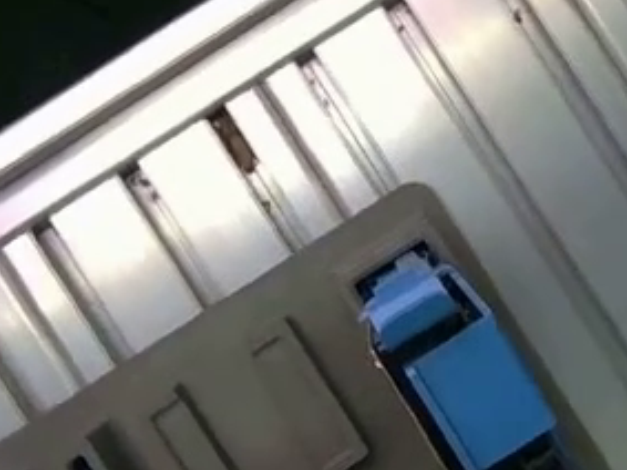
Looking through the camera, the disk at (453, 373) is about eighteen centimetres away.
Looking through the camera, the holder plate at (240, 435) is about thirty-three centimetres away.
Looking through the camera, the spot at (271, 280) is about thirty-three centimetres away.
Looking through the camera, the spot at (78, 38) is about one hundred fifteen centimetres away.
